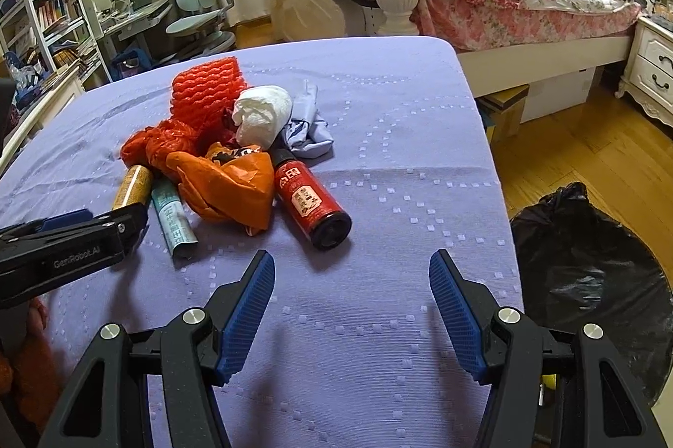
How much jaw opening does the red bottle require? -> I'd put it at 0.022 m.
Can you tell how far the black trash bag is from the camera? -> That's 0.292 m.
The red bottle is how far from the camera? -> Maybe 0.148 m.
